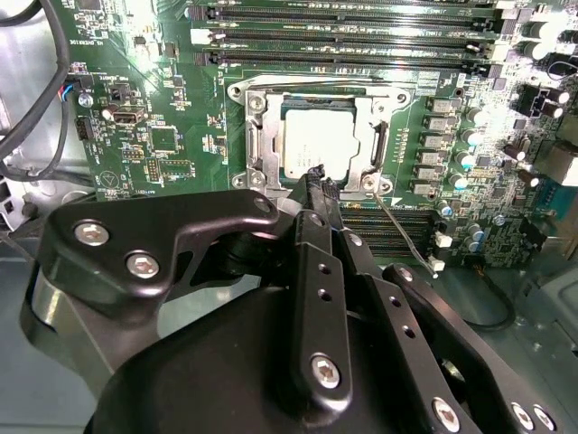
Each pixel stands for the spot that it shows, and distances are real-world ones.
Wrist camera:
Going straight from the spot at (60, 372) to the spot at (72, 98) covers one hundred fifty millimetres.
From where the picture was taken, the spot at (396, 292) is about one hundred millimetres away.
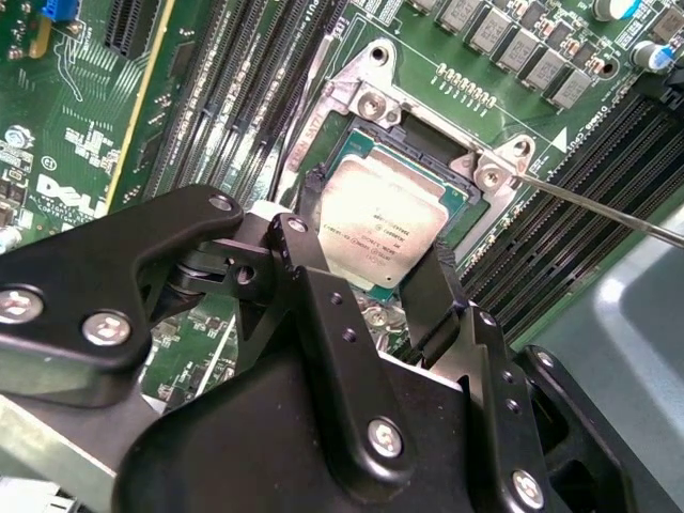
Going straight from the spot at (281, 106) to the spot at (382, 123) covers thirty-two millimetres.
From where the picture was taken, the spot at (420, 481) is about sixty-seven millimetres away.
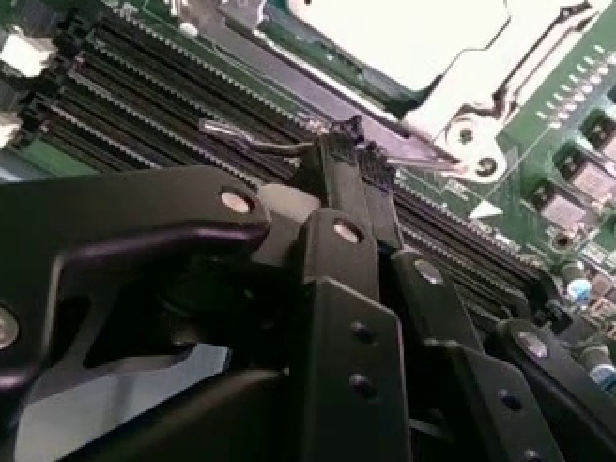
Going straight from the spot at (200, 81) to the spot at (611, 113) covers ninety-nine millimetres.
From where the picture was taken, the spot at (464, 209) is about one hundred ninety-four millimetres away.
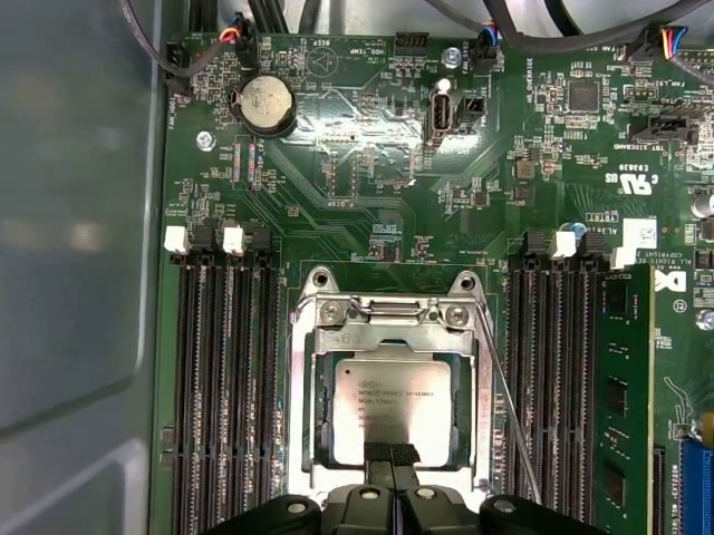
Going straight from the spot at (17, 370) to the spot at (690, 89) covers two hundred forty millimetres.
From where the picture was taken, the spot at (344, 294) is about one hundred sixty-four millimetres away.
